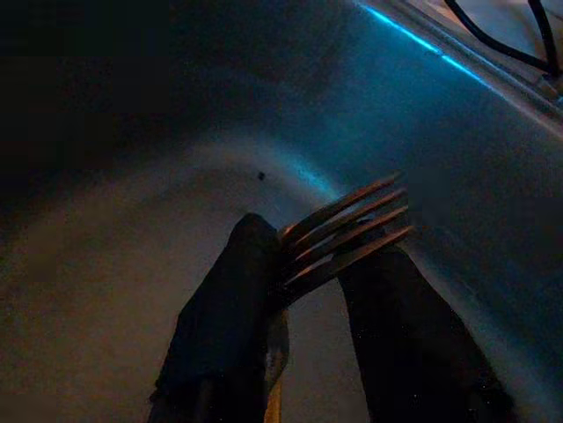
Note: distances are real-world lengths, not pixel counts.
- How far is it from the spot at <240, 233> over to the spot at <337, 238>?
- approx. 2.4cm
- Pick the nearer of the spot at <240, 233> and the spot at <523, 110>.
- the spot at <240, 233>
- From the camera, how far is the spot at <546, 109>?
- approx. 24.1cm
